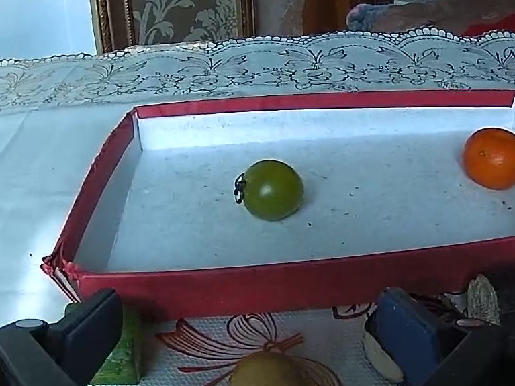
For the green tomato @ (268, 190), the width is 35 mm.
The tray lies at roughly 288 mm from the camera.
